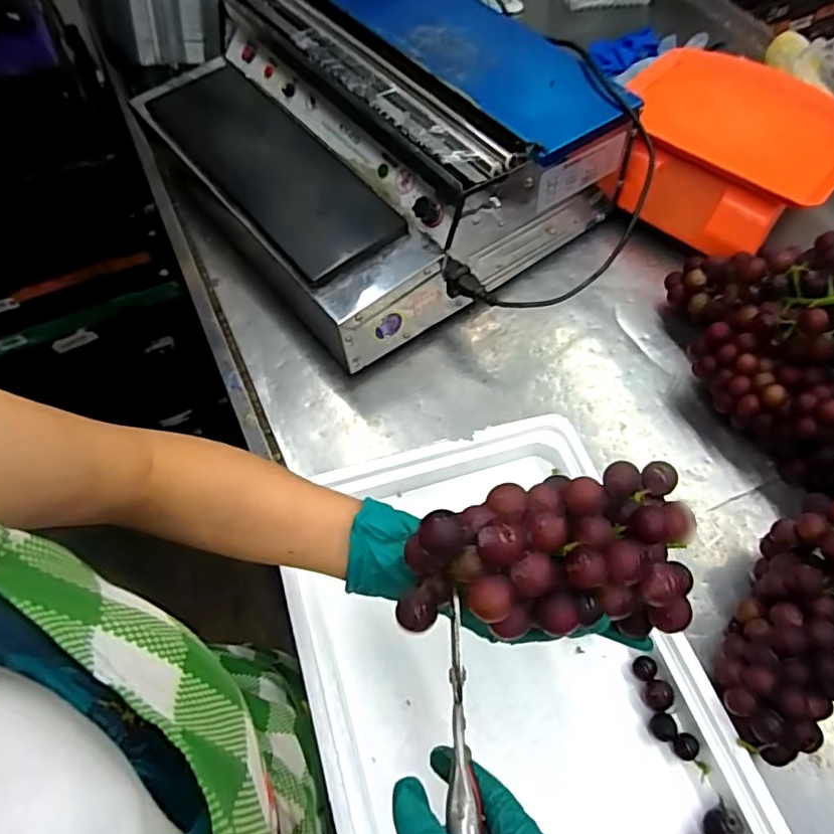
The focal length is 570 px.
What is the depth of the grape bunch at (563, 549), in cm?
33.0
